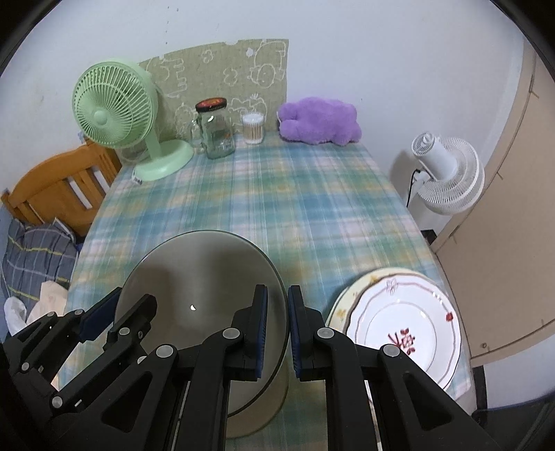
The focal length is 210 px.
**Check whether the distance from the camera to the spot at pixel (343,272) is below 20 centimeters.**
no

**Could you estimate how far the spot at pixel (179,283) is from the camera?**
about 14.8 centimeters

**Given the spot at pixel (258,290) and the spot at pixel (206,175), return the one farther from the camera.**
the spot at pixel (206,175)

**Give the depth of the spot at pixel (422,150) relative to the camera.**
about 48.4 centimeters

**I need to know which is nearer the camera, the spot at pixel (162,109) or the spot at pixel (363,352).**
the spot at pixel (363,352)

